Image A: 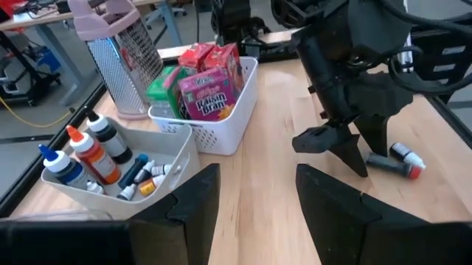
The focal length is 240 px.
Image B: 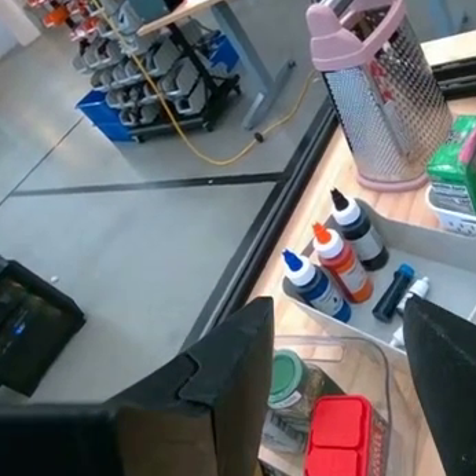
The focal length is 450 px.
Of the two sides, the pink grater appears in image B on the right.
